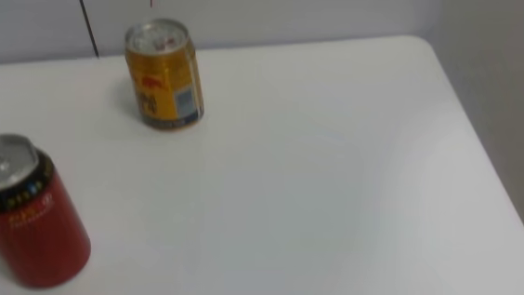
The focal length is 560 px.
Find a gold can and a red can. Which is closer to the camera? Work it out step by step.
Gold can: pixel (165, 75), depth: about 51.7 cm
Red can: pixel (30, 224), depth: about 39.1 cm
Comparison: 39.1 < 51.7
Closer to the camera: red can
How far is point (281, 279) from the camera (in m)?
0.450
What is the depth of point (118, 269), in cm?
45.7
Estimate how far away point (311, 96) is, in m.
0.607
